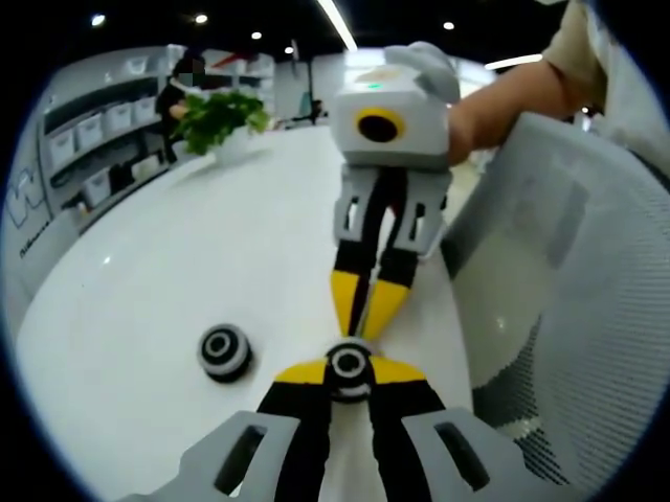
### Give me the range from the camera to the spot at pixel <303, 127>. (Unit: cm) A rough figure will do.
Approximately 163 cm

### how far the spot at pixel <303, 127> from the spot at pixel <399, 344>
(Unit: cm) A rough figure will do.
Approximately 192 cm

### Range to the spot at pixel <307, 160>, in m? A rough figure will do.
Approximately 0.58 m

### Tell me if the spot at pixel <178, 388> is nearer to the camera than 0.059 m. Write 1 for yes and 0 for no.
0

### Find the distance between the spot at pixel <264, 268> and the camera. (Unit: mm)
Approximately 222 mm

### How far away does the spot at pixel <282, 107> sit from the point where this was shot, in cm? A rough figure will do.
Approximately 397 cm

